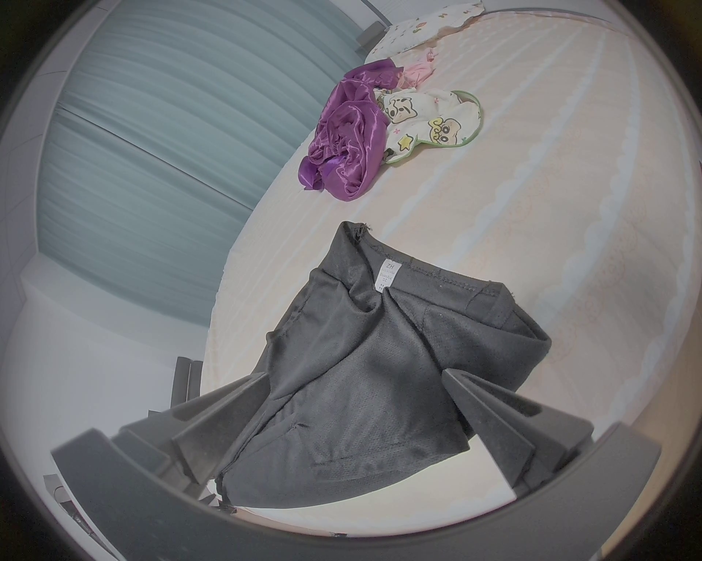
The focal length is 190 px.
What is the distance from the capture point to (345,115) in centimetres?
22.8

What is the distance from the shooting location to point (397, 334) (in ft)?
0.46

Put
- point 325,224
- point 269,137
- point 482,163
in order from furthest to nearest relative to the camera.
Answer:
point 269,137
point 325,224
point 482,163

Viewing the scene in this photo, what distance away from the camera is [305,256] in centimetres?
31.0

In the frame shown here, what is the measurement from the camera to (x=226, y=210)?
134.9cm

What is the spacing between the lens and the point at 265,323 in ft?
1.06

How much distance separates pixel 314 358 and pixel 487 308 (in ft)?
0.54

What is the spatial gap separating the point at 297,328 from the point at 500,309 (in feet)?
0.71

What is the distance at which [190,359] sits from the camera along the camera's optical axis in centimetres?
159.7

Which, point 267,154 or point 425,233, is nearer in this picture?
point 425,233

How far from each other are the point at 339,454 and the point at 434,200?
9.36 inches

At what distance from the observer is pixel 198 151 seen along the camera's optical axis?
98.2 cm

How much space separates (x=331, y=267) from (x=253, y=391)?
0.565 ft

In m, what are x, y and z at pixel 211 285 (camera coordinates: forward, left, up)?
(1.745, 1.488, -0.048)

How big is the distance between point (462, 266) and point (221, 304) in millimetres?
931

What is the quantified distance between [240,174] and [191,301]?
1539 mm

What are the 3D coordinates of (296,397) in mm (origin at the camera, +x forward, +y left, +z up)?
(186, 60, -130)

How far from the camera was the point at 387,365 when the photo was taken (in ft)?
0.44

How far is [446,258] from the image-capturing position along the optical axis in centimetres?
14.1

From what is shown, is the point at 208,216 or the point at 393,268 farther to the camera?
the point at 208,216

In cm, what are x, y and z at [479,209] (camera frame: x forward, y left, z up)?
(13.2, -10.6, 5.9)

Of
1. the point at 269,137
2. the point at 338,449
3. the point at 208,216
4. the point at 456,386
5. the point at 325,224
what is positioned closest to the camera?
the point at 456,386
